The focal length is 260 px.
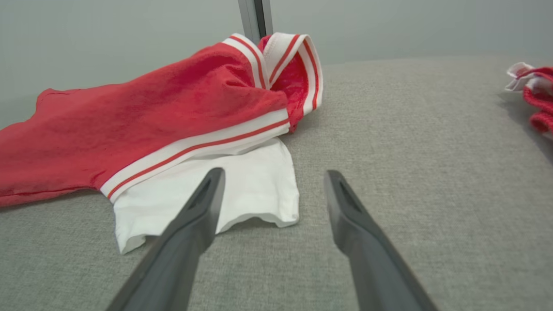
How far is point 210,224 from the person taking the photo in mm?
86

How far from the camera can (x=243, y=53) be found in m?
0.190

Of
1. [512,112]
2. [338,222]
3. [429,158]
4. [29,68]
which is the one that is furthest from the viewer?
[29,68]

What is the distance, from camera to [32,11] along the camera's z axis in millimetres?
638

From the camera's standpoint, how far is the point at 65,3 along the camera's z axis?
62.0cm

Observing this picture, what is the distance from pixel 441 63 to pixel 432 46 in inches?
14.05

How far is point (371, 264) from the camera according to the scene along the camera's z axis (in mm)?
67

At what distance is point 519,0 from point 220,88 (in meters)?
0.722

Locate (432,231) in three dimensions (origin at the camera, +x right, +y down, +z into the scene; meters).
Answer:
(0.089, 0.044, 0.142)

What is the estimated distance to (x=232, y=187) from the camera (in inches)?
6.71

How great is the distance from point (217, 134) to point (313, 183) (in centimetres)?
8.4

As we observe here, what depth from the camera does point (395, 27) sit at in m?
0.593

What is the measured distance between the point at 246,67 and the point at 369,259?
161 mm

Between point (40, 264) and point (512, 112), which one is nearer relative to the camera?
point (40, 264)

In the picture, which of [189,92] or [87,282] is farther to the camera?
[189,92]

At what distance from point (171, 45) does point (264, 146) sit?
60.2 cm

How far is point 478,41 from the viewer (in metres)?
0.583

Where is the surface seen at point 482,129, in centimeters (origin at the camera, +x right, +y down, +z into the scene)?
(17.0, -2.1, 20.4)

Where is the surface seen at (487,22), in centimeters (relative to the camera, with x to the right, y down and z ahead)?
(47.6, -30.2, 55.8)

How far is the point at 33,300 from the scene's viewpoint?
13.5 centimetres

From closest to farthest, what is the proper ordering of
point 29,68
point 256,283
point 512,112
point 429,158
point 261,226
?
point 256,283 < point 261,226 < point 429,158 < point 512,112 < point 29,68

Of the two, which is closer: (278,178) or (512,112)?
(278,178)

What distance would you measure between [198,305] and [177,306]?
0.074m
